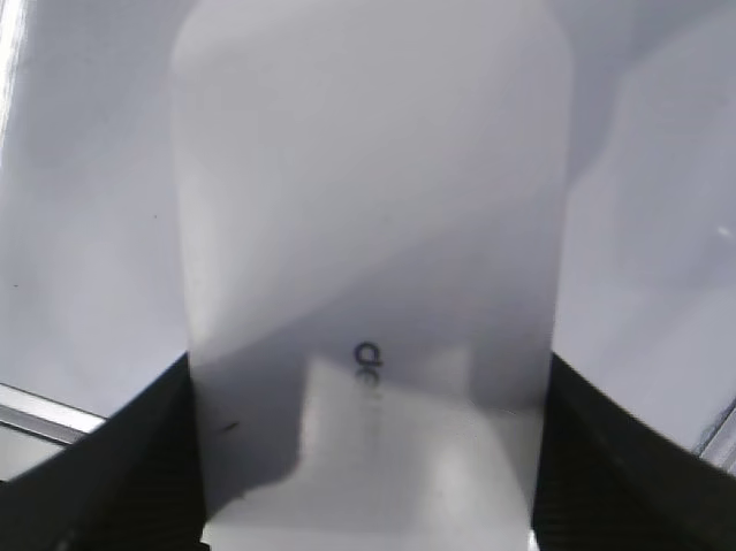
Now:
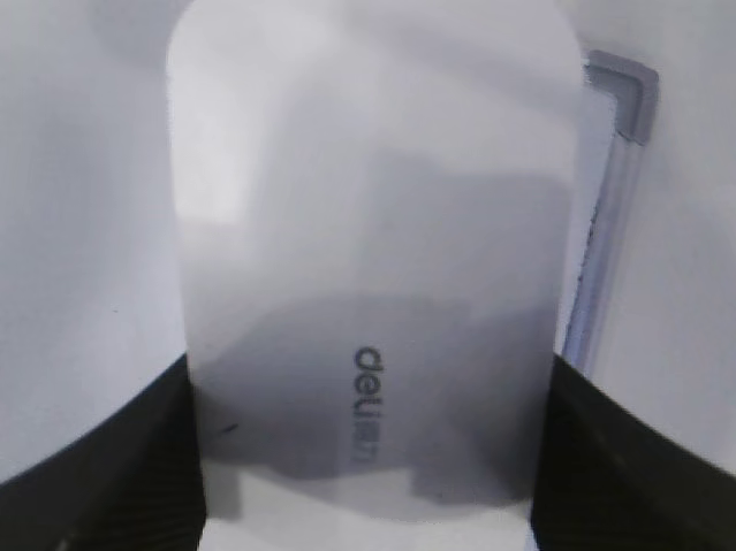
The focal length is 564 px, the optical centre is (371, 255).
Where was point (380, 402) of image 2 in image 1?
moved
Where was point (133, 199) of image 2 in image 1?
out of view
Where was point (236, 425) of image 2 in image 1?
moved
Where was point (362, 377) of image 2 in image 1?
moved
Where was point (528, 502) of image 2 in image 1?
moved
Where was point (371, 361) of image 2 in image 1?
moved
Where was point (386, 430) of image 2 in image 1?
moved
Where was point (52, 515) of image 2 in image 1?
on the gripper
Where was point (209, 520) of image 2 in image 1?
moved
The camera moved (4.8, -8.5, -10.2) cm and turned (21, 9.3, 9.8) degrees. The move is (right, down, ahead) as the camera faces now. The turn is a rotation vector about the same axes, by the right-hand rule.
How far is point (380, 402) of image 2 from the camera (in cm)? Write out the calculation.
Same point in image 1: it moved, so can't triangulate
Estimated depth ~ 9.3 cm
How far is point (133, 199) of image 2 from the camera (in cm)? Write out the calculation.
Same point in image 1: out of view, so can't triangulate
Estimated depth ~ 29.8 cm
